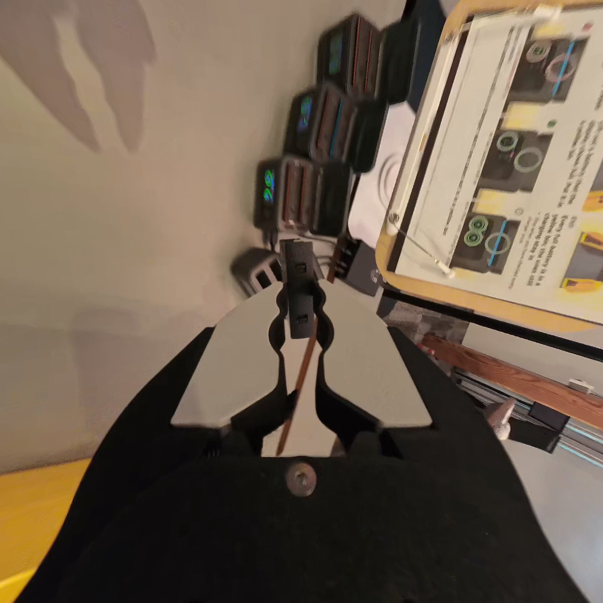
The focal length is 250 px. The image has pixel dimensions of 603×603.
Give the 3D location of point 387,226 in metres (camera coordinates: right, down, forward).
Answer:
(0.104, -0.090, 0.305)

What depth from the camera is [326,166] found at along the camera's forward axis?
275 mm

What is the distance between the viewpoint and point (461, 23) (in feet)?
0.912

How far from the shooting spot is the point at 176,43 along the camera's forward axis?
0.211 meters

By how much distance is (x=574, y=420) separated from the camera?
2.868 meters

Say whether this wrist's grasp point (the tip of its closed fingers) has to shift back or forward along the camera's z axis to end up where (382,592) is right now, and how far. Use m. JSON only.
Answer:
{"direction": "back", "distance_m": 0.107}

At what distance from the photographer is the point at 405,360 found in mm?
81

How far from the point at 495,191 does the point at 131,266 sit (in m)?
0.376

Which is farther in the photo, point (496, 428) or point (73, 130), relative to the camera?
point (496, 428)

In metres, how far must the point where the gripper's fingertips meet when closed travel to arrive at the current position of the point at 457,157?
0.267

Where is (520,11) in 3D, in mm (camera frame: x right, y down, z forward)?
(224, -295, 258)

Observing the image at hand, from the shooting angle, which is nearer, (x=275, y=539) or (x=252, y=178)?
(x=275, y=539)

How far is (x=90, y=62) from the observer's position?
0.603 feet

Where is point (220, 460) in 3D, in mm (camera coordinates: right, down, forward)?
(-17, 33, 52)

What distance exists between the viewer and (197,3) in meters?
0.212

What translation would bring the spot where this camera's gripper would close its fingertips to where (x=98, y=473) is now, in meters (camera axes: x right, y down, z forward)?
(-0.043, 0.045, -0.090)

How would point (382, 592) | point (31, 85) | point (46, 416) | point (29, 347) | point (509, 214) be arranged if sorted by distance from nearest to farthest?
point (382, 592) → point (31, 85) → point (29, 347) → point (46, 416) → point (509, 214)

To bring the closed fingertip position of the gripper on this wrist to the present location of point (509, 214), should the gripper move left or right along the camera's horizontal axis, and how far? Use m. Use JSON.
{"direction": "right", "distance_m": 0.220}

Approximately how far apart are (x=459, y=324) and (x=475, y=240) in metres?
3.483

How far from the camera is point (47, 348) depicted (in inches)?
8.35

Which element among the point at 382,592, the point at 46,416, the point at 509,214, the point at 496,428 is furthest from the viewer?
the point at 496,428

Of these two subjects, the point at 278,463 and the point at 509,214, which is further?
the point at 509,214

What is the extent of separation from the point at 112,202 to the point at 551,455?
472.8 cm

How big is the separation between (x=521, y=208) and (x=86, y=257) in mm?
416

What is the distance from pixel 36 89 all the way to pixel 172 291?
16.8 cm

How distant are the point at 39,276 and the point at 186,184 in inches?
5.51

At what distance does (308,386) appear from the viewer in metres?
0.456
